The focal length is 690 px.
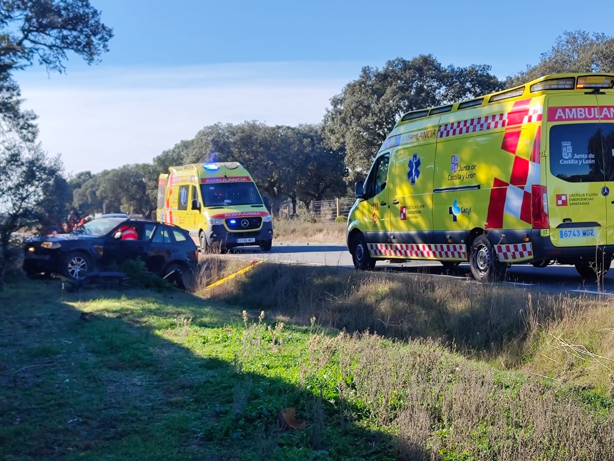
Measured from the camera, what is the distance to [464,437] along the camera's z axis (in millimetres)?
4822

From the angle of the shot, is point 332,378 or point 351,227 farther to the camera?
point 351,227

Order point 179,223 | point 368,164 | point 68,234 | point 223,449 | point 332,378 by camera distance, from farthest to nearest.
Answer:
point 368,164, point 179,223, point 68,234, point 332,378, point 223,449

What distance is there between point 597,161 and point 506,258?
1.96 metres

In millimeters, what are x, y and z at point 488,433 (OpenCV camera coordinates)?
(1260, 1410, 4849)

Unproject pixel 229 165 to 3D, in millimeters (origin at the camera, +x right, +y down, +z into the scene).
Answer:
(-2632, -2198, 23494)

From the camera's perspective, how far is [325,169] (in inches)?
2125

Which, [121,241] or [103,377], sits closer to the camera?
[103,377]

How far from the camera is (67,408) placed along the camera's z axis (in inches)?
224

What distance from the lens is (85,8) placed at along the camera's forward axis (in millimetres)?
16760

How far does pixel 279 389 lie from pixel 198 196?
56.8 feet

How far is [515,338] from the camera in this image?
835cm

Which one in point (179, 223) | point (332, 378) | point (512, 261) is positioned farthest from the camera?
point (179, 223)

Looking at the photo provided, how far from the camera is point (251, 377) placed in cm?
622

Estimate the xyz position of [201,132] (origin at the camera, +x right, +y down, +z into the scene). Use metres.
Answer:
(-8.20, -7.61, 53.67)

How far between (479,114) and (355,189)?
417 cm

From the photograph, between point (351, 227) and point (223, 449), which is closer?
point (223, 449)

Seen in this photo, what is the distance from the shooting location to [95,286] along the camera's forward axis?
1303 cm

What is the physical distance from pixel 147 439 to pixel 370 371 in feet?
6.36

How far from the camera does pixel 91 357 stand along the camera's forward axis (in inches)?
289

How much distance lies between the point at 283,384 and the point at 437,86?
3207 centimetres

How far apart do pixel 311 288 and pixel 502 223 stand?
349cm

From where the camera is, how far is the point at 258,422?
5.25 metres
